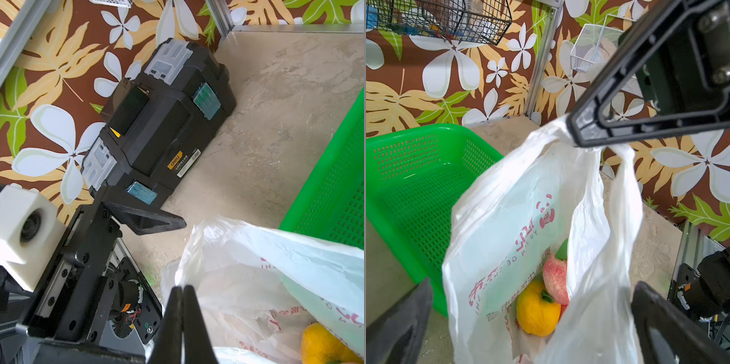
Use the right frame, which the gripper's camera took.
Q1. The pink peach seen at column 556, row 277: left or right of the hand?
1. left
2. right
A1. 2.

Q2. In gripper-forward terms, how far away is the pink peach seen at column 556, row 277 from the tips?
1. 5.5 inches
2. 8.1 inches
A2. 1.

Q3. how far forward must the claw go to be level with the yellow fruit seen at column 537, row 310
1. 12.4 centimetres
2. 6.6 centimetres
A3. 1.

